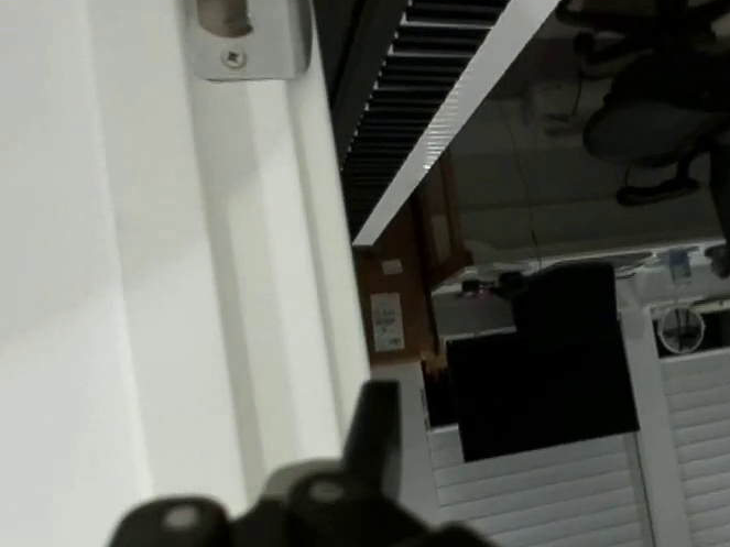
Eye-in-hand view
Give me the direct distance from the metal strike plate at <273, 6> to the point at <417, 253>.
2.86 m.
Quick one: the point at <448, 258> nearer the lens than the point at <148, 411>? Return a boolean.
False
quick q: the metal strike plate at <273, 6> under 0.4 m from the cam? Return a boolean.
True
